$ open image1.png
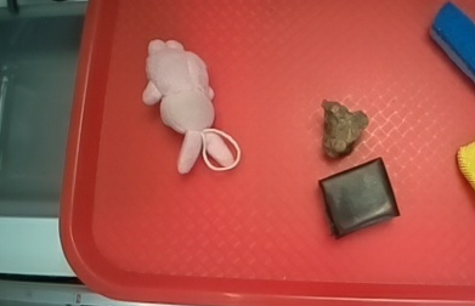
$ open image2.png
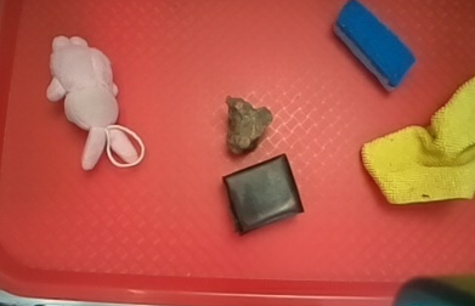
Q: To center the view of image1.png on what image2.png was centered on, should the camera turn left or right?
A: right
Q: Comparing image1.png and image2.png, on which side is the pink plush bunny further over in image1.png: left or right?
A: right
